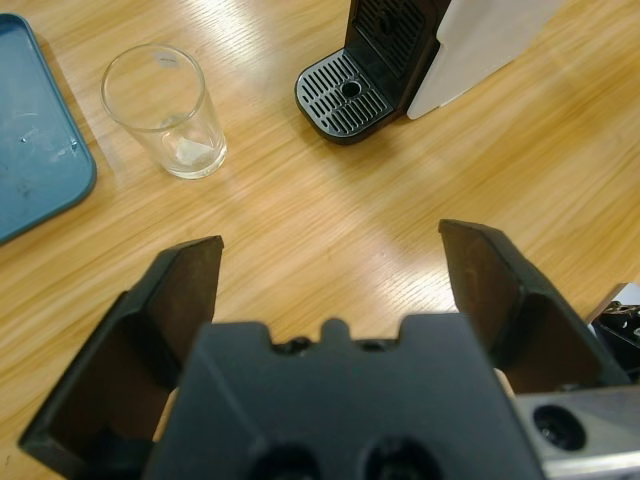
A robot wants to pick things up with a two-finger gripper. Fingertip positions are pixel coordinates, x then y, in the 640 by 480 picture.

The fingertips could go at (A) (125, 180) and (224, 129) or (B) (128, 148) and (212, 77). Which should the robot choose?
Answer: B

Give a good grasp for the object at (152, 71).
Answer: [[114, 137], [219, 87]]

